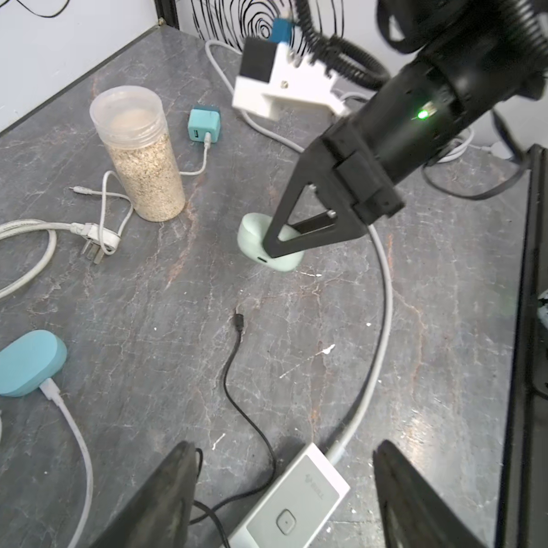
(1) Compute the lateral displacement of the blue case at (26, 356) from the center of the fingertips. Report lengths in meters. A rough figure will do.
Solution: left 0.23
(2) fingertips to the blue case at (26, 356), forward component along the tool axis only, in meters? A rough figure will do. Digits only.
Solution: 0.15
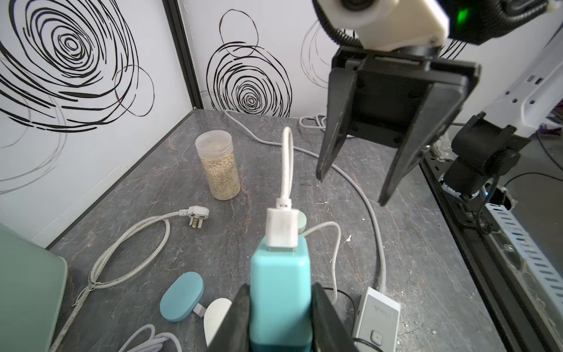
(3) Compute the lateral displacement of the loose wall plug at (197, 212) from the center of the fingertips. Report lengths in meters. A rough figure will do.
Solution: left 0.15
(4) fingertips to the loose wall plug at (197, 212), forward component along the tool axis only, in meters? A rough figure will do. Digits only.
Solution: 0.23
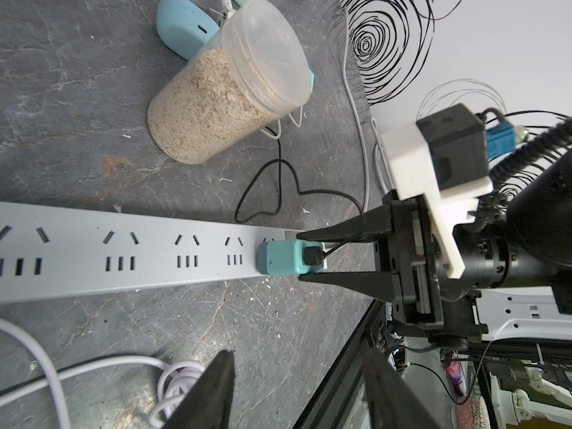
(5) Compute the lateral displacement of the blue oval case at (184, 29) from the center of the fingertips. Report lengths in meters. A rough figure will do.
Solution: left 0.10
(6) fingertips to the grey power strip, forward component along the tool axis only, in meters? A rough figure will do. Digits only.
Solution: 0.07
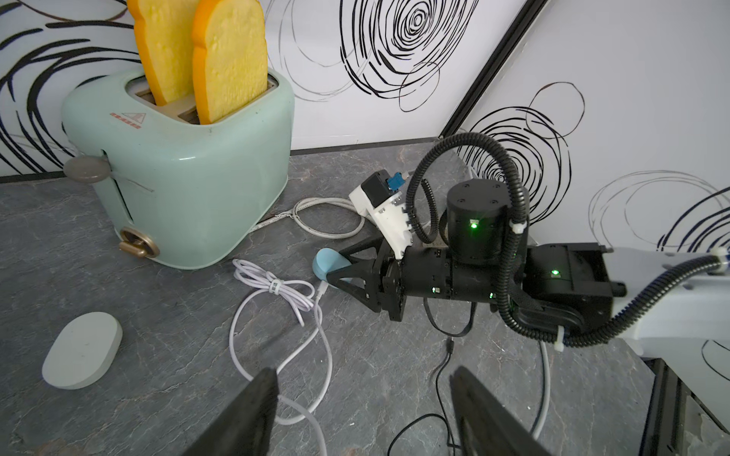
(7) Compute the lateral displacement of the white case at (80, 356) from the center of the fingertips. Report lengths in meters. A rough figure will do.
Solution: left 0.25
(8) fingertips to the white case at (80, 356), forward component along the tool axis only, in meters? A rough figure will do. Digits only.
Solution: 0.09
